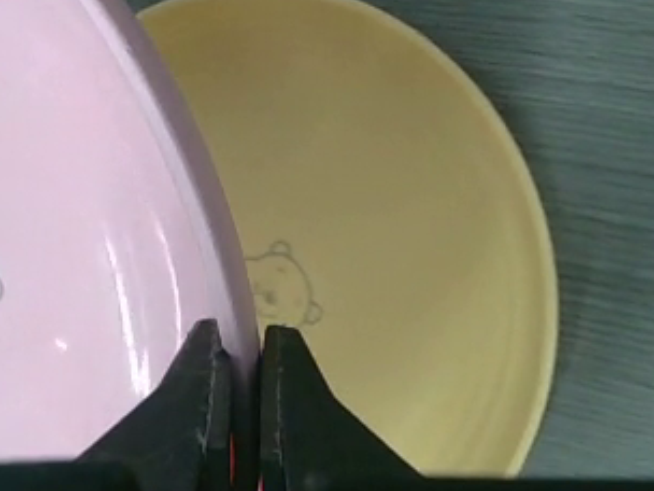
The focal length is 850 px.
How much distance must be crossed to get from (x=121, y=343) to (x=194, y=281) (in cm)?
2.7

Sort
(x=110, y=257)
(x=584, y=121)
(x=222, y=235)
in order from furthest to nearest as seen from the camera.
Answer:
(x=584, y=121) > (x=110, y=257) > (x=222, y=235)

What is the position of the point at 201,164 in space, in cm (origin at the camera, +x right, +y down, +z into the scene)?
(-1.9, -1.2, 12.7)

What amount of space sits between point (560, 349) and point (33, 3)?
17.6cm

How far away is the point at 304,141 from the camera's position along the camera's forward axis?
27.1 cm

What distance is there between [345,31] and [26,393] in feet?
0.472

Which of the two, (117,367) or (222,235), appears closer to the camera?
(222,235)

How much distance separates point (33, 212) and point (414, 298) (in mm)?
129

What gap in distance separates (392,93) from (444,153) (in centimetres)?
2.5

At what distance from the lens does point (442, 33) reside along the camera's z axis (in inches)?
10.39

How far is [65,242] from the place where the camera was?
0.550 ft

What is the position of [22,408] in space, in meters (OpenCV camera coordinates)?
(-0.070, 0.037, 0.188)

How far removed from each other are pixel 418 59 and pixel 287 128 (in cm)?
4.8

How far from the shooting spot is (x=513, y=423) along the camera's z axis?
24.8cm

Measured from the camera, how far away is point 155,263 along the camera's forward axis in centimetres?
15.7

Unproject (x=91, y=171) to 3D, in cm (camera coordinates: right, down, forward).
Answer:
(-4.5, -1.4, 15.8)

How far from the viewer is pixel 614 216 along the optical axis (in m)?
0.246

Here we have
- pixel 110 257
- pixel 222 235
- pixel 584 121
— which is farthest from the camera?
pixel 584 121

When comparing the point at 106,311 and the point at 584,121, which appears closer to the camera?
the point at 106,311

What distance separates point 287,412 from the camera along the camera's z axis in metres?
0.098

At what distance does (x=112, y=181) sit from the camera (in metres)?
0.156

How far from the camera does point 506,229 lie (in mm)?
247
